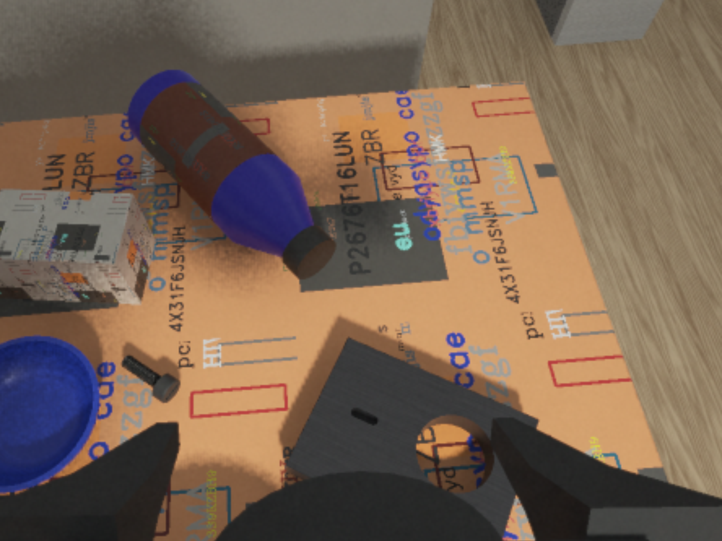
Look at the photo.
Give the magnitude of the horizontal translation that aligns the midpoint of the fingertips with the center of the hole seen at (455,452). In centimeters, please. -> 6.4
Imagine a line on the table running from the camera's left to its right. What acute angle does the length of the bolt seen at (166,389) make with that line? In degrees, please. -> 31
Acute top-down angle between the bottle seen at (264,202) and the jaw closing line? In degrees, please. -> 51
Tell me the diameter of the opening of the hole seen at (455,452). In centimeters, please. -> 3.8
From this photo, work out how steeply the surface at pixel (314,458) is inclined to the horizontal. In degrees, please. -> 0
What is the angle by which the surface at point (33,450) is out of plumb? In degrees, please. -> 88
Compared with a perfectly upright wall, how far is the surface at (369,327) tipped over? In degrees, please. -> 90
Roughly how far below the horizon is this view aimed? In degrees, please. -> 60
